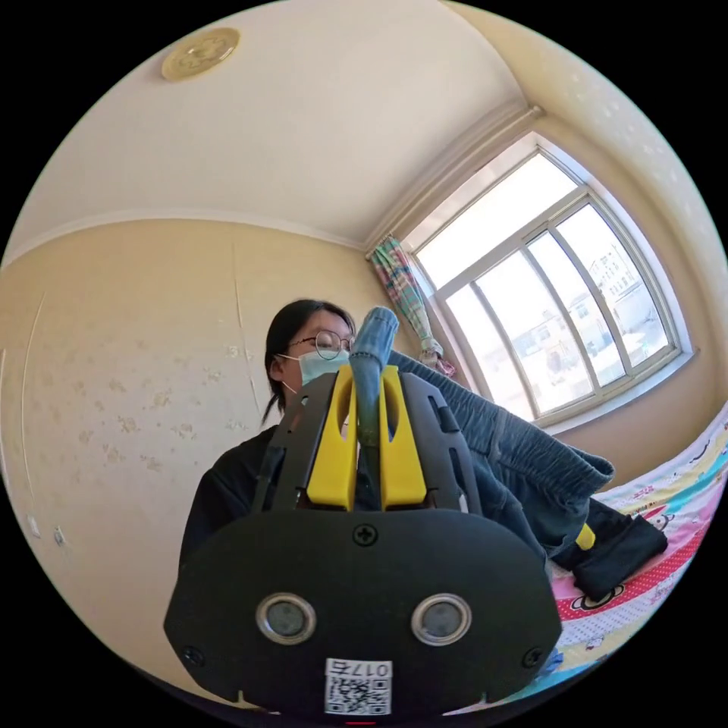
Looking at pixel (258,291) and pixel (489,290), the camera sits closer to pixel (258,291).
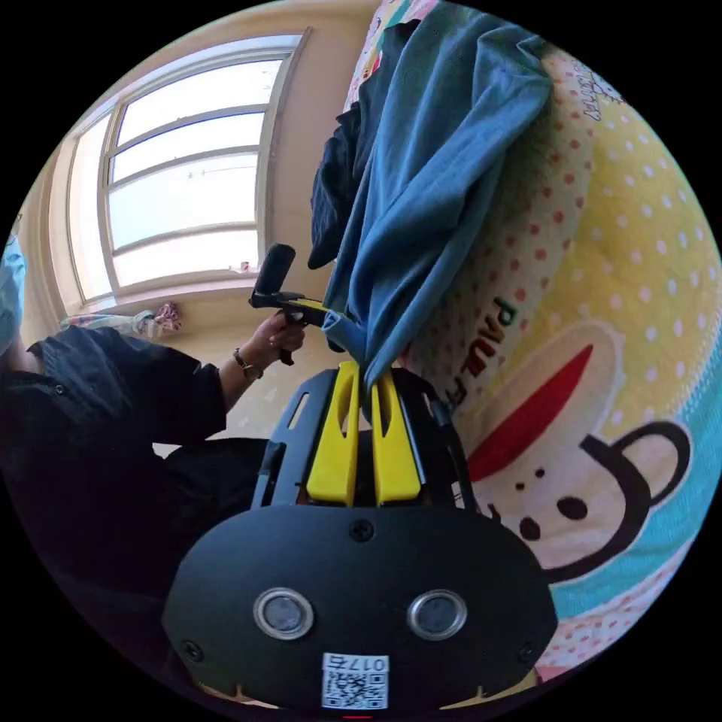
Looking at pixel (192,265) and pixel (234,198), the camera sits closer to pixel (234,198).
